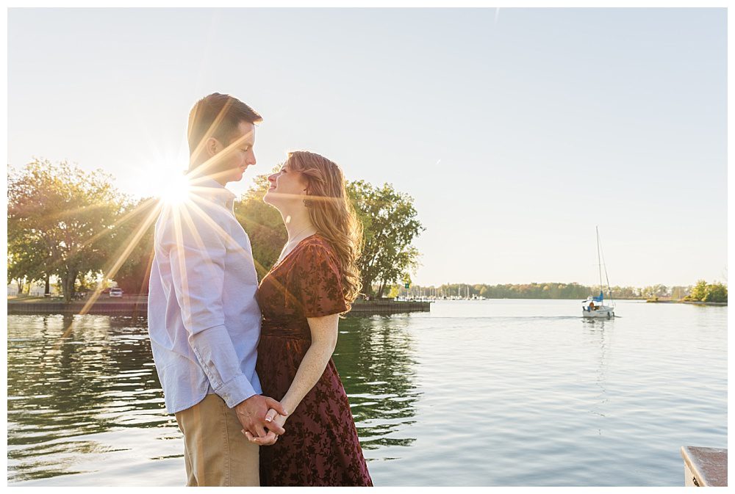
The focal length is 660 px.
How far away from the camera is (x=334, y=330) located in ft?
7.54

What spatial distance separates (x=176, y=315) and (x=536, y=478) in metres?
6.07

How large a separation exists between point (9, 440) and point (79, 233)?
35.0 metres

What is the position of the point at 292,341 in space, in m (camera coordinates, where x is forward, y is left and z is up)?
(2.29, 0.26, -0.33)

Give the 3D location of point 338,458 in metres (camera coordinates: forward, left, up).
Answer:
(2.38, 0.11, -0.77)

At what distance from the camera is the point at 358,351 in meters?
20.2

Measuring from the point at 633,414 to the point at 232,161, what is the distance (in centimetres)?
1094

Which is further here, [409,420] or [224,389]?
[409,420]

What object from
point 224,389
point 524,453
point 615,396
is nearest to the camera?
point 224,389

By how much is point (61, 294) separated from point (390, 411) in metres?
58.4

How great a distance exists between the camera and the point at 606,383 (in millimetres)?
15016

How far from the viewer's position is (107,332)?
80.4 feet

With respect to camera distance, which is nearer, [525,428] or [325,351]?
[325,351]

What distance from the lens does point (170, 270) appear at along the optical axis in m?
2.14

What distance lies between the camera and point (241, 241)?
2.19 metres

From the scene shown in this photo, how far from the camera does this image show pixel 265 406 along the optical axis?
82.0 inches

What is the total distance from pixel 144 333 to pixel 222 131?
24006 millimetres

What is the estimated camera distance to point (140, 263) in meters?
47.0

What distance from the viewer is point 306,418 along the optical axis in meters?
2.30

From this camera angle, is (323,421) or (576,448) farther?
(576,448)

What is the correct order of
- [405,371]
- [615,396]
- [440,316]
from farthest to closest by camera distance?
[440,316] → [405,371] → [615,396]

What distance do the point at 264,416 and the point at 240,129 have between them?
0.98 meters

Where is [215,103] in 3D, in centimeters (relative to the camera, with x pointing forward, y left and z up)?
(227, 53, 50)
